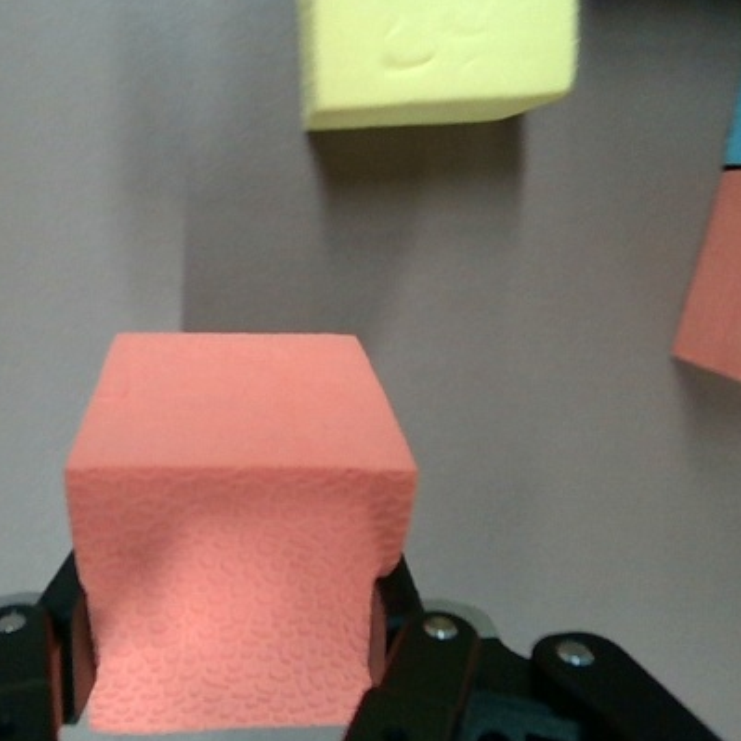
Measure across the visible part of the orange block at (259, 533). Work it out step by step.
Real size: about 5.7 cm
Endpoints: (73, 533), (403, 533)
Size in pixels = 403 - 73 = 330 px
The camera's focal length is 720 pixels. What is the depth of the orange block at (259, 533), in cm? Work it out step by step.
Distance from the camera = focal length * real size / size in pixels = 720 * 5.7 / 330 = 12.4 cm
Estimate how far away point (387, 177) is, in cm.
23.1
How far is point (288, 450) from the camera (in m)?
0.124
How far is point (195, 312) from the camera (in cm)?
23.8
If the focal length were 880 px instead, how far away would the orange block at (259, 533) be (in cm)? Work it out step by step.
Distance from the camera = focal length * real size / size in pixels = 880 * 5.7 / 330 = 15.2 cm
